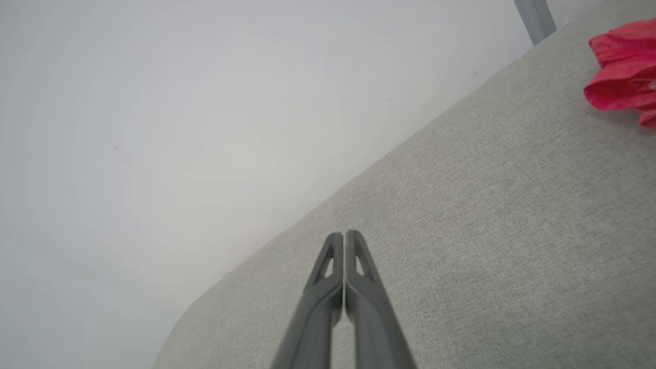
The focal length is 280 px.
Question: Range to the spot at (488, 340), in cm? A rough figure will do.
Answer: 16 cm

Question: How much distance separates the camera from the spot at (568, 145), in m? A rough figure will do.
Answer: 0.20 m

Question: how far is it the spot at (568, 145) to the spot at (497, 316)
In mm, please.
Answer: 137 mm

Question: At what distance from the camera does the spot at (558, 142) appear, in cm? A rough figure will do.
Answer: 20 cm

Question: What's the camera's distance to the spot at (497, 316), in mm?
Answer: 162 mm

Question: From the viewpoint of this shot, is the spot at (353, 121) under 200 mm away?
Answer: no

